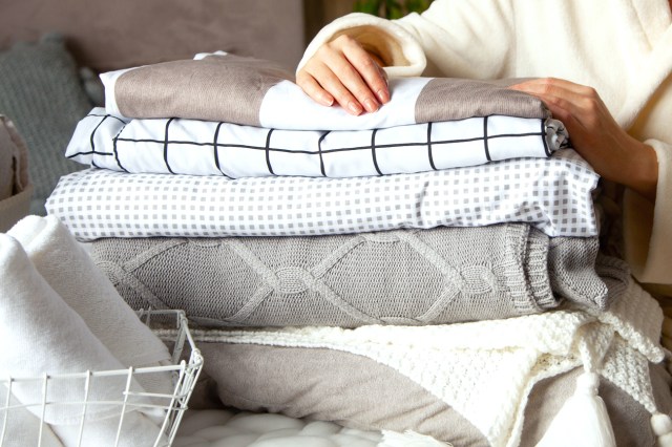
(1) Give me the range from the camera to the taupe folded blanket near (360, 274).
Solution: 1077 mm.
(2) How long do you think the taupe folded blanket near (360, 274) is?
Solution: 460 mm.
